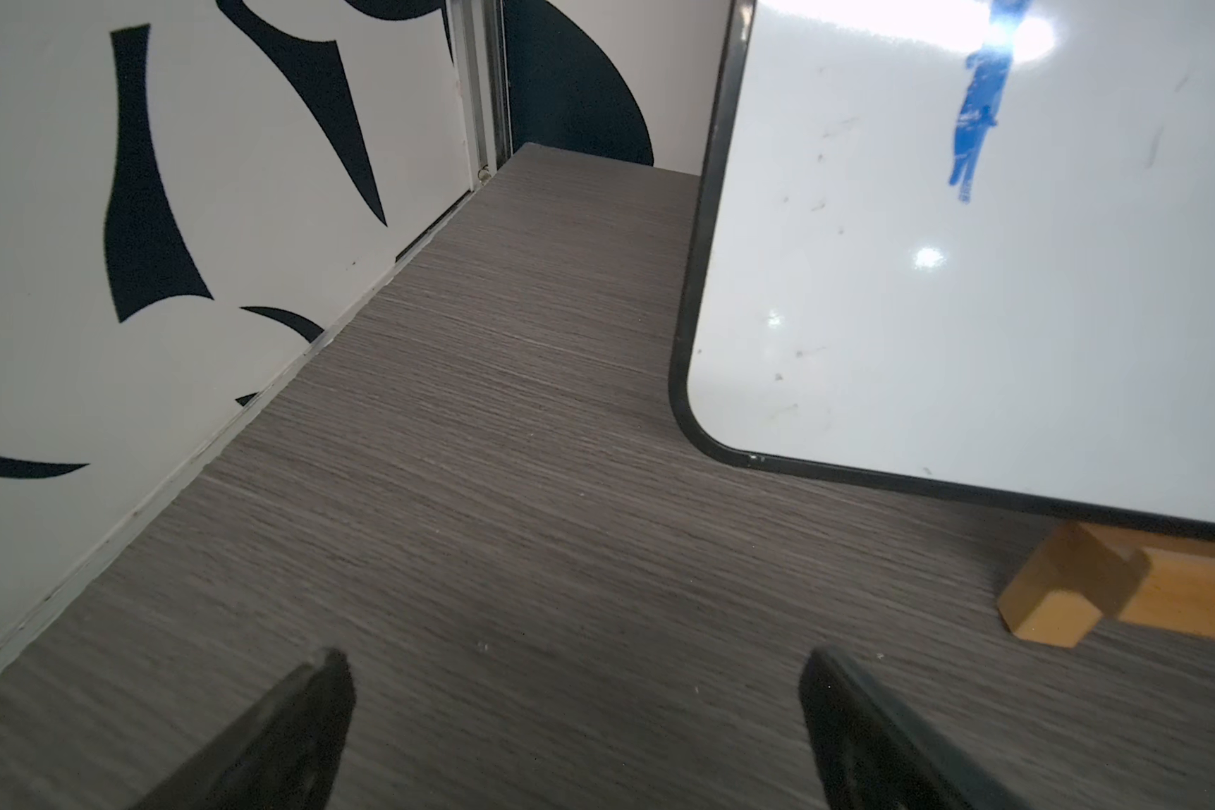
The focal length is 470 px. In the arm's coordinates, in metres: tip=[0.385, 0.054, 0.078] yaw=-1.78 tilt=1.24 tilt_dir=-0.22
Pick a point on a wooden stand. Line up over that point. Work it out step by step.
Wooden stand: pixel (1093, 579)
Where the gripper would land: (554, 749)
Error right in the image ~ 0.156 m
Error up in the image ~ 0.033 m
Image right, in the arm's axes = (cos(yaw), sin(yaw)) = (cos(-1.78), sin(-1.78)) = (-0.208, -0.978)
Image up, in the arm's axes = (-sin(yaw), cos(yaw)) = (0.978, -0.208)
Move = error right * image right + error up * image up = 0.156 * (-0.208, -0.978) + 0.033 * (0.978, -0.208) = (0.000, -0.159) m
Target = tip + move = (0.385, 0.054) + (0.000, -0.159) = (0.385, -0.105) m
Length of the move = sqrt(0.000**2 + (-0.159)**2) = 0.159 m
Already lined up (within 0.02 m)? 0.159 >= 0.02, so no
